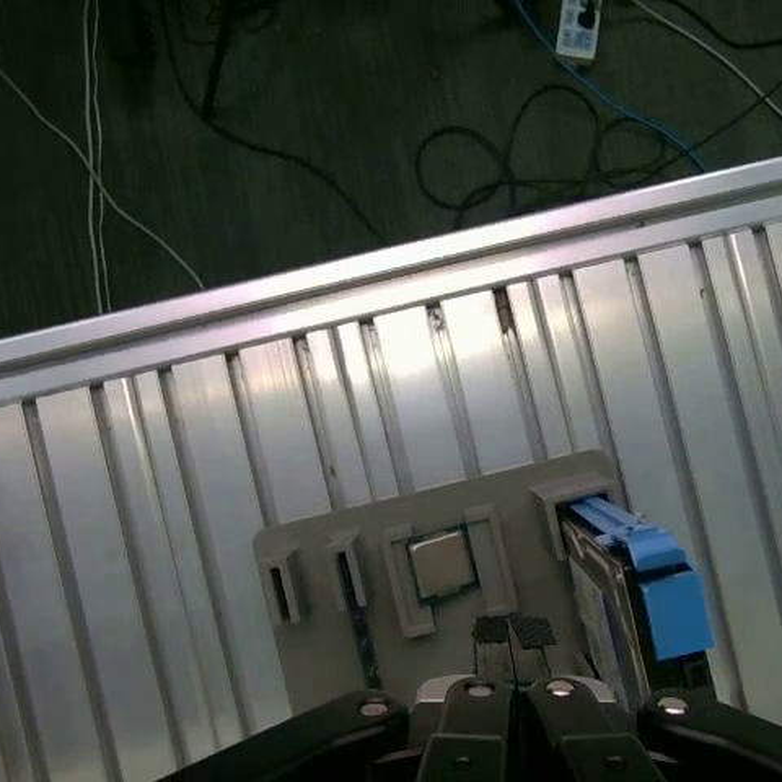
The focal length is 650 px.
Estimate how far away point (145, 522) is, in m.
0.368
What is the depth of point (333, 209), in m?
1.196
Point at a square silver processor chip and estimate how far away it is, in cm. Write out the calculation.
Pixel: (442, 561)
Edges: (435, 535), (450, 594)
Apparent size = sqrt((450 - 435)^2 + (594 - 535)^2) = 61 px
Physical size ≈ 3.3 cm
Distance = focal length * physical size / apparent size = 650 * 3.3 / 61 = 35.2 cm
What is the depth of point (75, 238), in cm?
119.4
